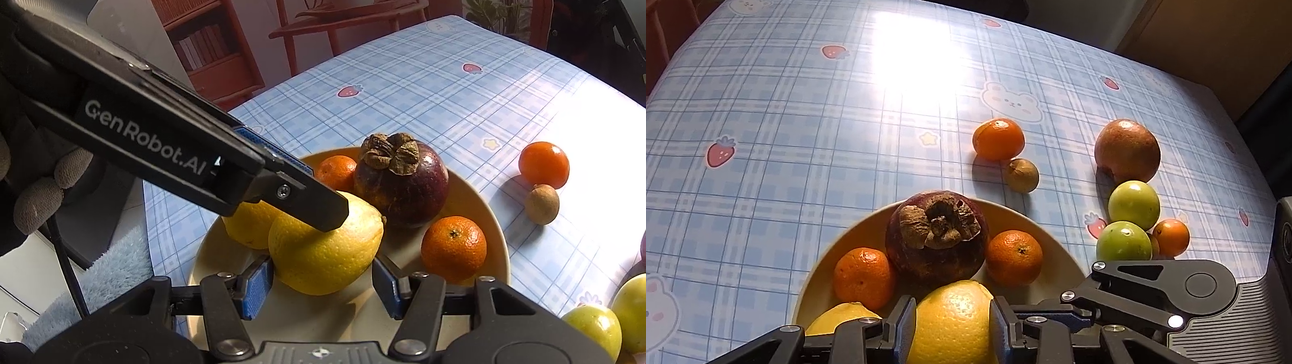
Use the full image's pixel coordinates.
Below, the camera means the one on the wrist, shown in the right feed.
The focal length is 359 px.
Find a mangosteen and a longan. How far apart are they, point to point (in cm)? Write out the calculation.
Mangosteen: pixel (937, 238), depth ≈ 18.2 cm
Longan: pixel (1022, 176), depth ≈ 26.7 cm
Difference across the image ≈ 7.6 cm
Depth difference = 26.7 - 18.2 = 8.5 cm
Distance = √(difference across the image² + depth difference²) = √(7.6² + 8.5²) = 11.4 cm
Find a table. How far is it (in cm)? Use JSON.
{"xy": [765, 97], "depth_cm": 27.2}
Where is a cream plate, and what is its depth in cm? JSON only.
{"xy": [843, 245], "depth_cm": 20.2}
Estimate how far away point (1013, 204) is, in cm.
28.0
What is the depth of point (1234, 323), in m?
0.12
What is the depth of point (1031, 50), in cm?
41.0
